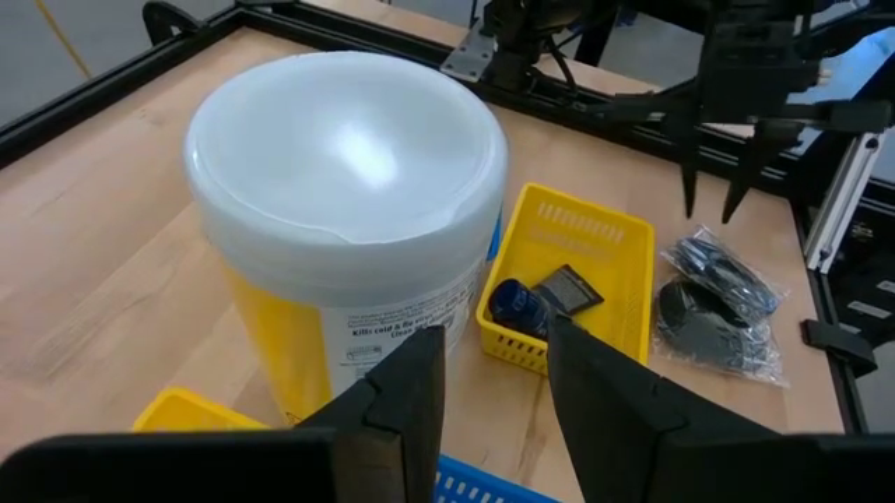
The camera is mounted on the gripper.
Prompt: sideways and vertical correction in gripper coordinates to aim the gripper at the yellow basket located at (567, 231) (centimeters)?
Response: You'd move 9.0cm to the right and 5.9cm down.

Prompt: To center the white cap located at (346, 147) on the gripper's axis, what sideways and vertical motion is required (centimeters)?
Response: Move 4.4cm to the left and 3.9cm up.

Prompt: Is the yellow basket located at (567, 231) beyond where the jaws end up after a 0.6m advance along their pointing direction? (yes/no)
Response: no

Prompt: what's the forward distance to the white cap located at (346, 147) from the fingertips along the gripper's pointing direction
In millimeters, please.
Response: 50mm forward.

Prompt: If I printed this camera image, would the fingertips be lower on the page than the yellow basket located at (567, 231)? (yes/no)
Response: Yes.

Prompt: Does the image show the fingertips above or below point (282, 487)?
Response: The fingertips appear above point (282, 487) in the image.

